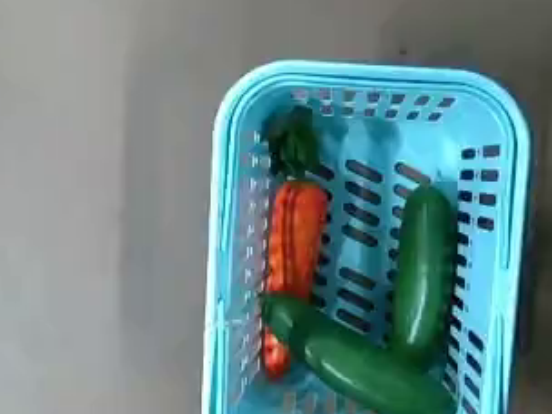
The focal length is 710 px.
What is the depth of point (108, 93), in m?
0.589
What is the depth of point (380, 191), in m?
0.593
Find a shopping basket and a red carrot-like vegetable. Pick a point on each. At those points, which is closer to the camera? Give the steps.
Shopping basket: pixel (487, 320), depth ≈ 47.7 cm
Red carrot-like vegetable: pixel (295, 255), depth ≈ 56.1 cm
Depths: 47.7 < 56.1
Answer: shopping basket
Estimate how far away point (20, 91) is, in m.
0.589
